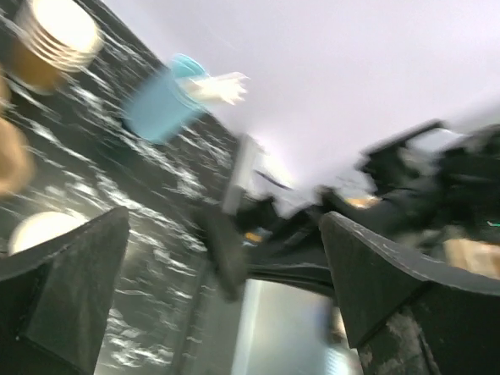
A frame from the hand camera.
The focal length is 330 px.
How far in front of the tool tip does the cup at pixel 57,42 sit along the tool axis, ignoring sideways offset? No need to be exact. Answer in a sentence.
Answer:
Along where the gripper points, the separation between its tips and the cup at pixel 57,42 is 34 cm.
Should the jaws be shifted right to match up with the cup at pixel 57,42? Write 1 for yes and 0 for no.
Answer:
0
